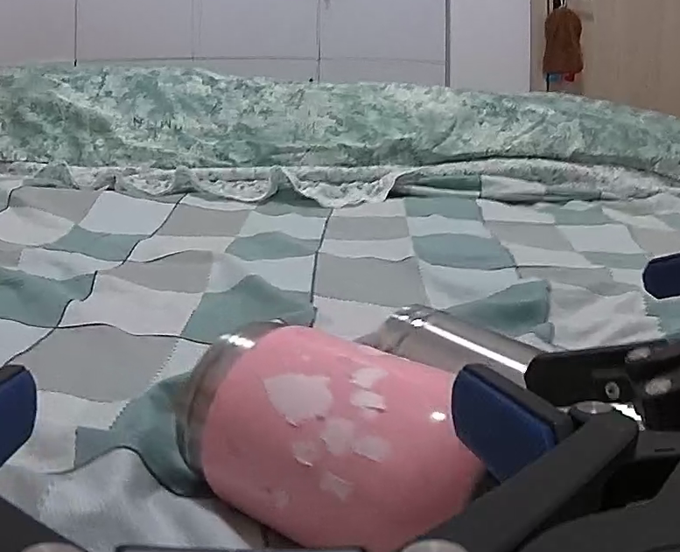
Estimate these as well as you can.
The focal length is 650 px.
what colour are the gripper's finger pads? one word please blue
does the steel cup at [451, 343] sit closer to the lens than the pink cup at [328, 439] does
Reply YES or NO. NO.
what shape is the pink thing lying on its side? it's a rounded cylinder, like a tumbler.
Could you estimate how far the rumpled green quilt at [293, 129] is from the camera? Roughly is fine. 105 centimetres.
From this vantage point, how far off is pixel [576, 374]? Roughly is fine. 20 centimetres.
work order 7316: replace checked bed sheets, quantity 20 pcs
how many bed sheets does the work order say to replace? it says to replace 20 pcs.
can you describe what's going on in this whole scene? a gripper with dark arms is hovering over a bed covered in a checked sheet. a pink cylinder with pale patches and a shiny metal one are lying on the sheet in front of it. behind them there's a rumpled green patterned cover, with pale panels along the back.
